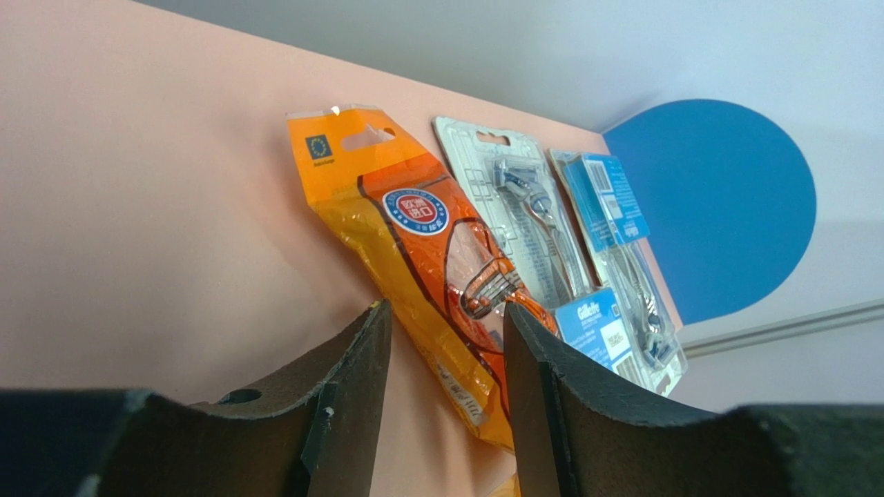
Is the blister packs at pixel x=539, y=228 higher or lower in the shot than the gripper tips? higher
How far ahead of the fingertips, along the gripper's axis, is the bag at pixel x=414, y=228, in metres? 0.026 metres
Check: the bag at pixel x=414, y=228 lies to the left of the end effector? yes
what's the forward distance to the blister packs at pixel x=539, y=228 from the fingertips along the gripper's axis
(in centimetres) 10.4 centimetres
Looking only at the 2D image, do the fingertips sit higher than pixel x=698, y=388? yes
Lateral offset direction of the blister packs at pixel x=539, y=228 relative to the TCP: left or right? right
